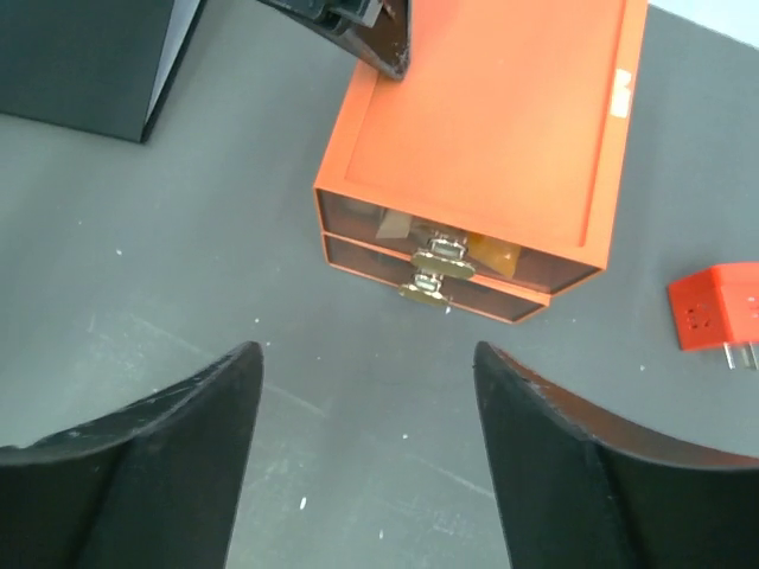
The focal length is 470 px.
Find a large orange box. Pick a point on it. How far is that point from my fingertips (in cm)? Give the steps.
Where the fingertips would meet: at (367, 351), depth ≈ 14.9 cm
Large orange box: at (496, 145), depth ≈ 26.3 cm
Forward = object depth − fingertip depth = 26.3 − 14.9 = 11.4 cm
Right of the fingertips ≈ 7.0 cm
Down from the fingertips ≈ -10.2 cm
Distance = √(forward² + right² + down²) = √(11.4² + 7.0² + (-10.2)²) = 16.8 cm
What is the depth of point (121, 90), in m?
0.40
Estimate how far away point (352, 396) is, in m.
0.36
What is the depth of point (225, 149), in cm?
41.3
